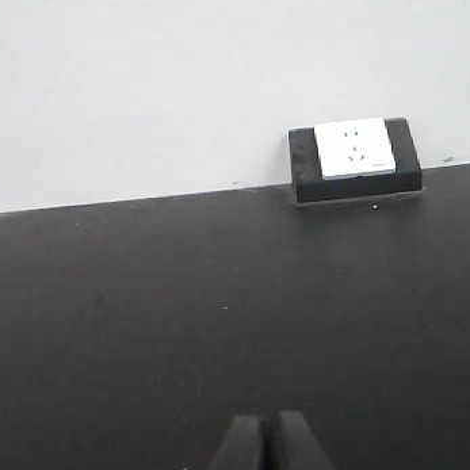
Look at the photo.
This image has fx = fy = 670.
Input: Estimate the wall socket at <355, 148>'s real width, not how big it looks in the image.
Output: 86 millimeters
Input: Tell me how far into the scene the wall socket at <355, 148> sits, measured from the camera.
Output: 800 millimeters
